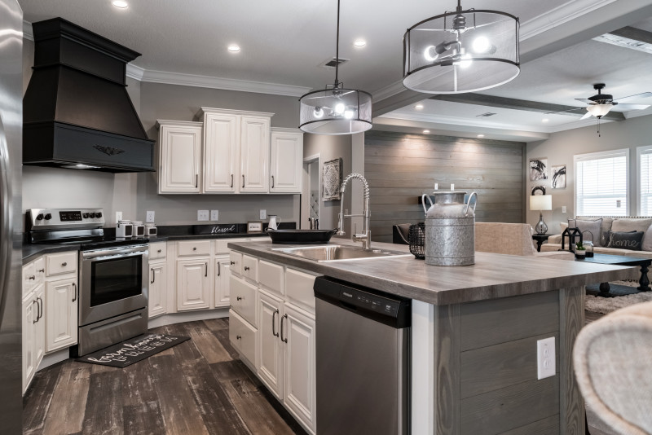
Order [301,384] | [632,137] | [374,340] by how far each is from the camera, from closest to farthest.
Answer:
1. [374,340]
2. [301,384]
3. [632,137]

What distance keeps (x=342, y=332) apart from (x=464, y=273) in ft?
1.74

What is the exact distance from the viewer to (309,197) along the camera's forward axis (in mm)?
8453

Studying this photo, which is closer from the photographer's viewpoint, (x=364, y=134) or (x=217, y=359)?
(x=217, y=359)

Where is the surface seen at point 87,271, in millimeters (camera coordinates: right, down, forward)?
(-1877, 427, 3273)

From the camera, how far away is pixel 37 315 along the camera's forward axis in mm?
2758

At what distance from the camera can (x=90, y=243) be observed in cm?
330

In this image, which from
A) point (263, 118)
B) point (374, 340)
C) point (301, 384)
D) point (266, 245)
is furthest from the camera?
point (263, 118)

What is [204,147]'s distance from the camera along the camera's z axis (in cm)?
454

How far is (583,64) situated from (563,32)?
187 cm

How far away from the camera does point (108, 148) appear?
11.9 feet

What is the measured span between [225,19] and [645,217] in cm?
684

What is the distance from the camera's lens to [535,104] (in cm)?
640

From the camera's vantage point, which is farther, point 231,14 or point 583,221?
point 583,221

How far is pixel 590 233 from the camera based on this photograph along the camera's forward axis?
6730 millimetres

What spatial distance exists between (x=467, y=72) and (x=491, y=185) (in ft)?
22.9

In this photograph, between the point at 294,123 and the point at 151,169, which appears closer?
the point at 151,169

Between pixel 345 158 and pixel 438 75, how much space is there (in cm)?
397

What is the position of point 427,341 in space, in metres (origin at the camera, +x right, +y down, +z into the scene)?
(0.31, 0.38, 1.26)

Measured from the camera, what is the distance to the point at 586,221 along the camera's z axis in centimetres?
696

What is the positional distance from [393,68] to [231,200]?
7.91 feet

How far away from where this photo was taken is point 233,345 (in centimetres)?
316

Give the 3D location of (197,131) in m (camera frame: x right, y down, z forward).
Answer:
(-1.41, -0.95, 4.57)
